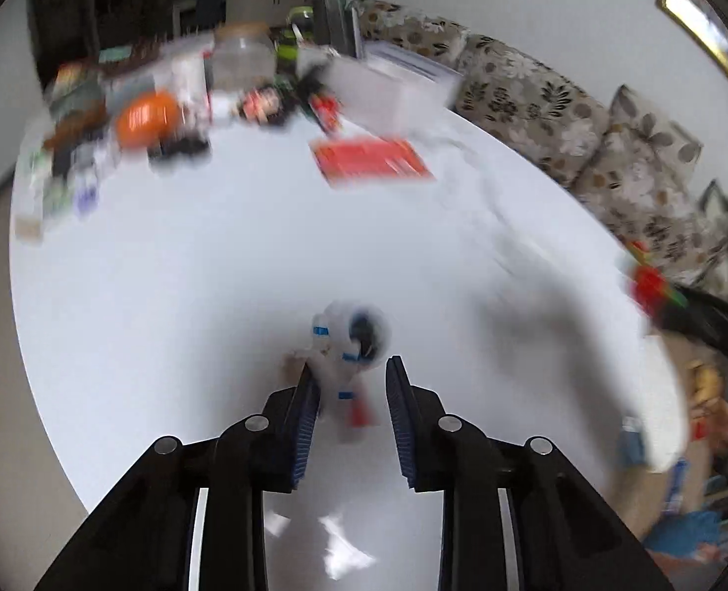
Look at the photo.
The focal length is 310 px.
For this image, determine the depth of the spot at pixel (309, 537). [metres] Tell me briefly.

From the lens, the spot at pixel (309, 537) is about 0.191 m away.

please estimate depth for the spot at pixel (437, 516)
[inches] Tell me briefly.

The range from the camera to the spot at pixel (437, 516) is 8.4 in.

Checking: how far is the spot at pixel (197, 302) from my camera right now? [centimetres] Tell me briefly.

Relative to the camera, the spot at pixel (197, 302) sits at a depth of 27.3 cm.

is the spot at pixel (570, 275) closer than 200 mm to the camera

No.

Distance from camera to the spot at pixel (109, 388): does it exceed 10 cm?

Yes.

